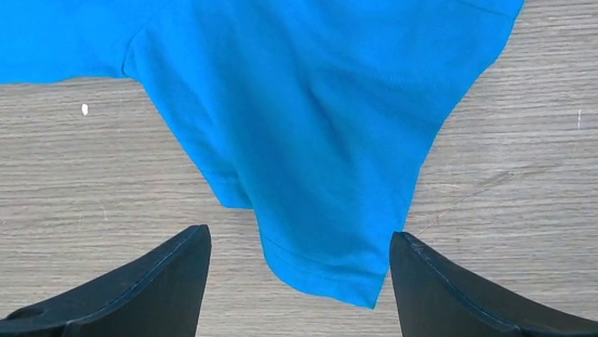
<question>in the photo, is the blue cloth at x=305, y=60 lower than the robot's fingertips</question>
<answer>No.</answer>
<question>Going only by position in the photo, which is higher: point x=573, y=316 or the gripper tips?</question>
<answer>The gripper tips.</answer>
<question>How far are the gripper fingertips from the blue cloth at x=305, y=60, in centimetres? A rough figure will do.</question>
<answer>10 centimetres.</answer>
